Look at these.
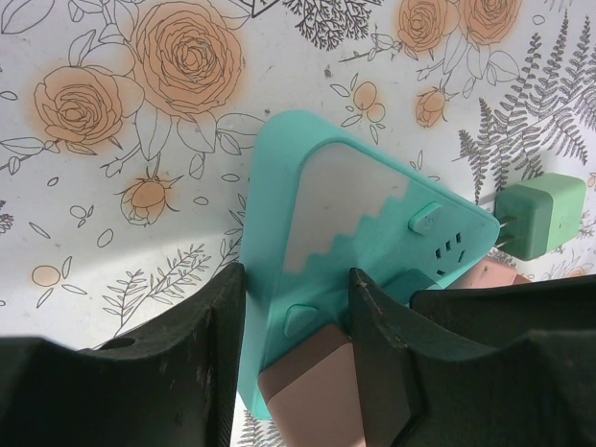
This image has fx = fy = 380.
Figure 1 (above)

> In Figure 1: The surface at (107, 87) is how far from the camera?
The picture puts the surface at (107, 87) at a depth of 130mm.
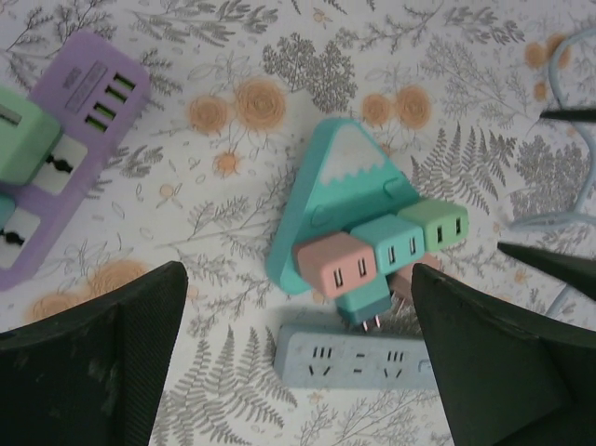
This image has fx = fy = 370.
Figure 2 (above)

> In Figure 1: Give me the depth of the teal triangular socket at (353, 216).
The depth at the teal triangular socket at (353, 216) is 135mm.
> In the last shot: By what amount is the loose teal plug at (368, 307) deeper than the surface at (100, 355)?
Measured from the camera, the loose teal plug at (368, 307) sits behind the surface at (100, 355) by 213mm.
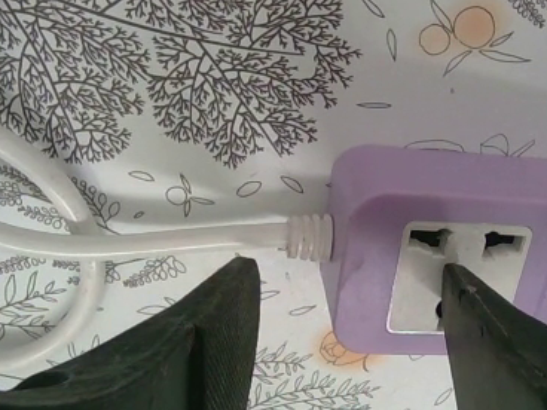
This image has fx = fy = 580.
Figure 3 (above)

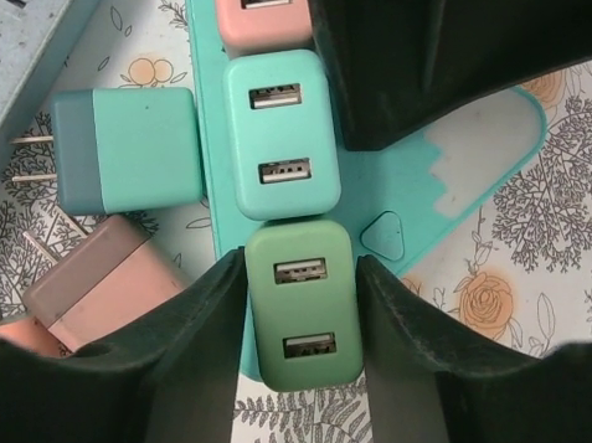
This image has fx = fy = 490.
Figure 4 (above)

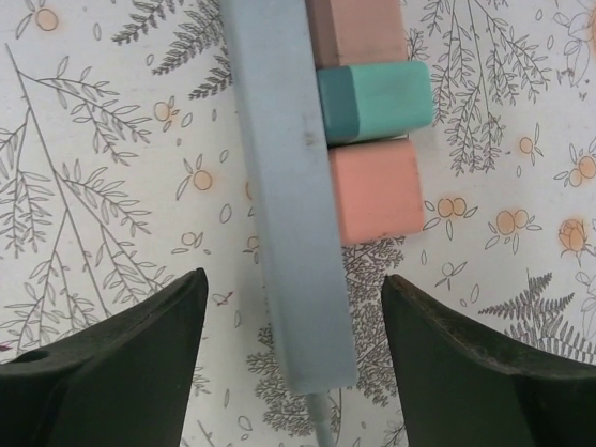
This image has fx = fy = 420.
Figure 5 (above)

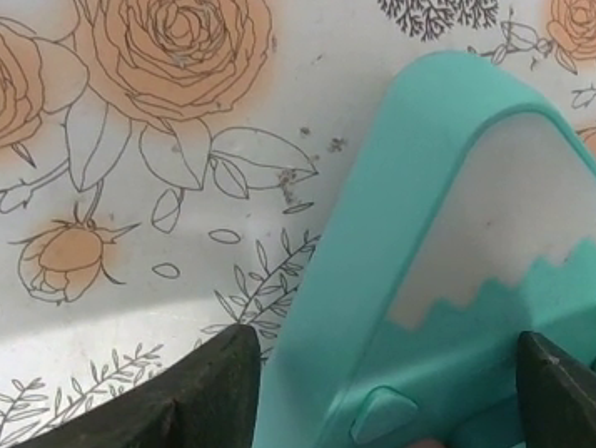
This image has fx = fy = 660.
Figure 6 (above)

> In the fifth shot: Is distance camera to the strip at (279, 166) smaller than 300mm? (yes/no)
yes
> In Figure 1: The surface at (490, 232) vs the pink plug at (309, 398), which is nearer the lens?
Between the pink plug at (309, 398) and the surface at (490, 232), the nearer to the camera turns out to be the pink plug at (309, 398).
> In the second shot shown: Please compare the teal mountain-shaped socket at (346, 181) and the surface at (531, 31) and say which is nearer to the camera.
The teal mountain-shaped socket at (346, 181) and the surface at (531, 31) differ in depth, and the closer of them is the teal mountain-shaped socket at (346, 181).
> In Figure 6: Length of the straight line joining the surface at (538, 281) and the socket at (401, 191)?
The actual distance between the surface at (538, 281) and the socket at (401, 191) is close to 37mm.
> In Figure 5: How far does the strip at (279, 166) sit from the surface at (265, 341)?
Straight-line distance, the surface at (265, 341) to the strip at (279, 166): 87mm.
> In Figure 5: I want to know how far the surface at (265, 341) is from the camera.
The surface at (265, 341) has a depth from the camera of 195mm.
